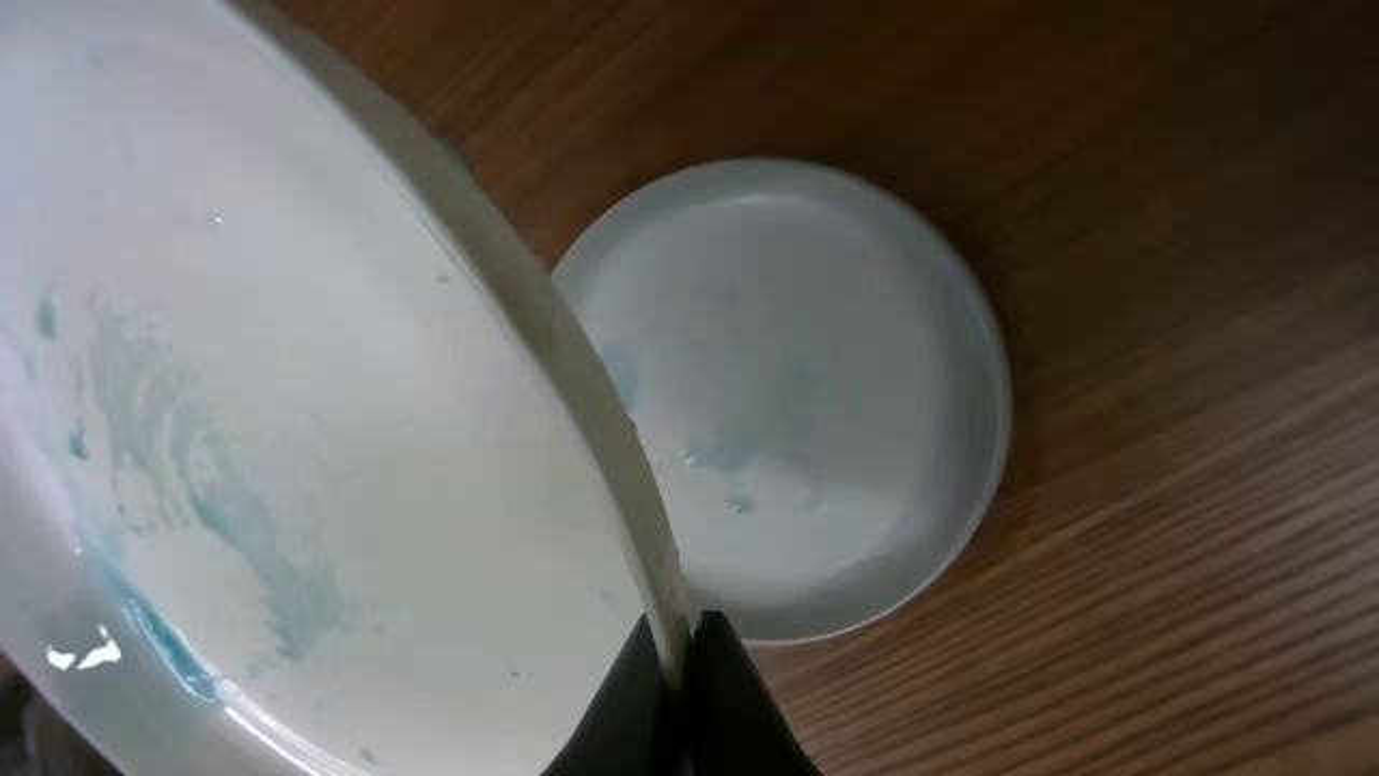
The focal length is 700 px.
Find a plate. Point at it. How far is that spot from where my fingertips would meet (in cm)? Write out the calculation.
Where the fingertips would meet: pixel (681, 642), depth ≈ 9.5 cm
Plate: pixel (783, 311), depth ≈ 27.4 cm
Ahead = object depth − fingertip depth = 27.4 − 9.5 = 17.9 cm
Right of the fingertips ≈ 3.9 cm
Down from the fingertips ≈ -6.4 cm
Straight-line distance = √(ahead² + right² + down²) = √(17.9² + 3.9² + (-6.4)²) = 19.4 cm
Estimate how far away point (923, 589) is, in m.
0.267
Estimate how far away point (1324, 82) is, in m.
0.226
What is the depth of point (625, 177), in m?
0.285
